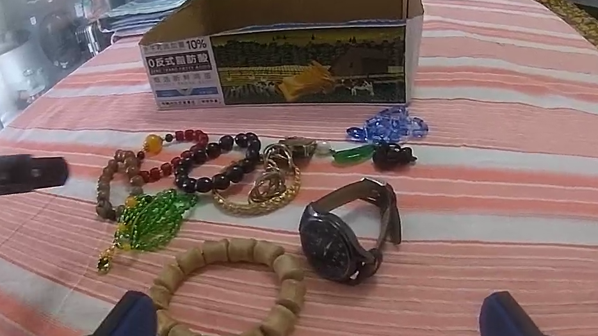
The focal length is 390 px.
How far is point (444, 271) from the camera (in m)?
0.216
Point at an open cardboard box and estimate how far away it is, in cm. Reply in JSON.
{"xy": [285, 54], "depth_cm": 35.5}
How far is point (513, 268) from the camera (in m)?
0.210
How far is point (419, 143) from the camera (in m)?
0.320
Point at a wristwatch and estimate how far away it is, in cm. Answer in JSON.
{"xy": [349, 230], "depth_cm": 20.5}
